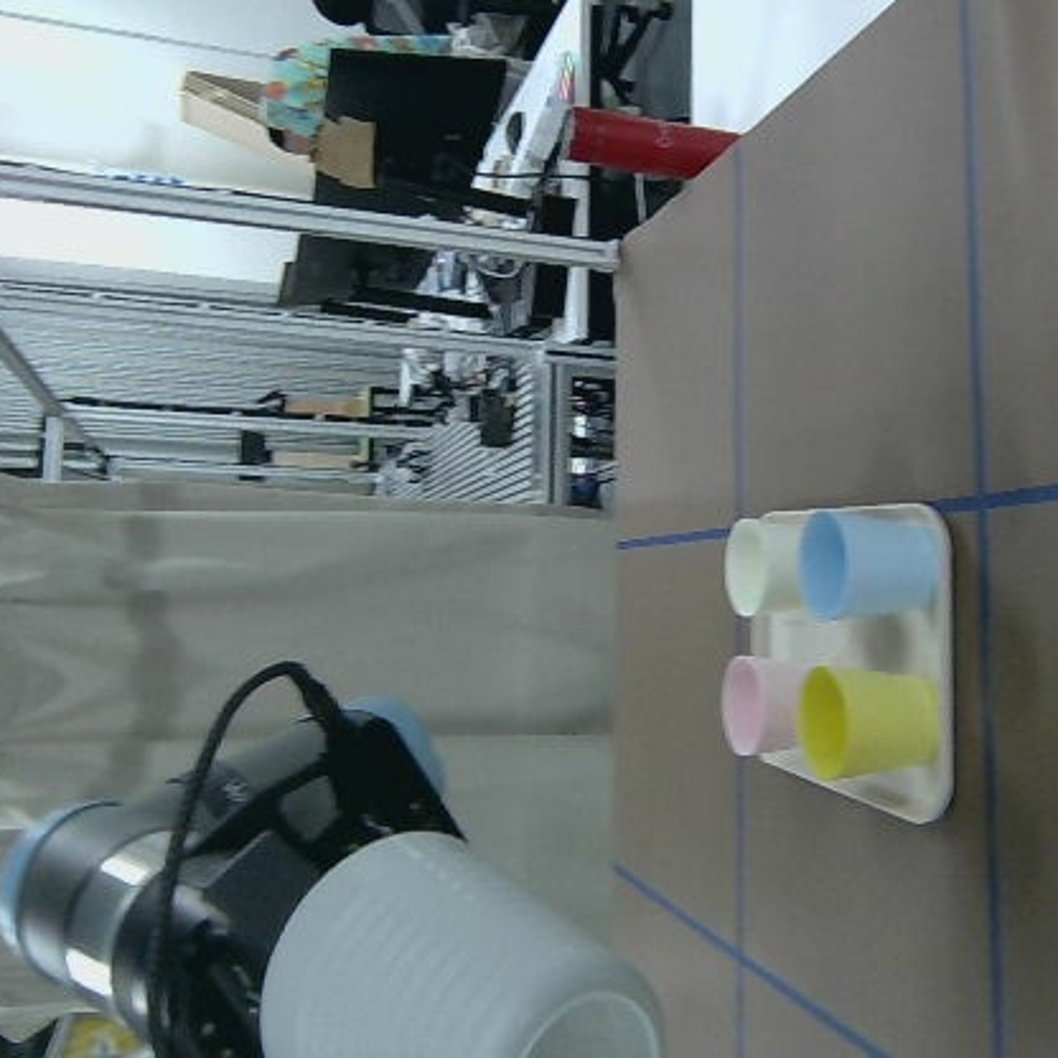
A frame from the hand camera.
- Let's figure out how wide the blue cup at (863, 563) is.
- 6.4 cm
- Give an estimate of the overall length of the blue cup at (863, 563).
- 9.8 cm
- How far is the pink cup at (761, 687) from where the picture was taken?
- 87.4 cm
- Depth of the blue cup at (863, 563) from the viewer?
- 76.8 cm
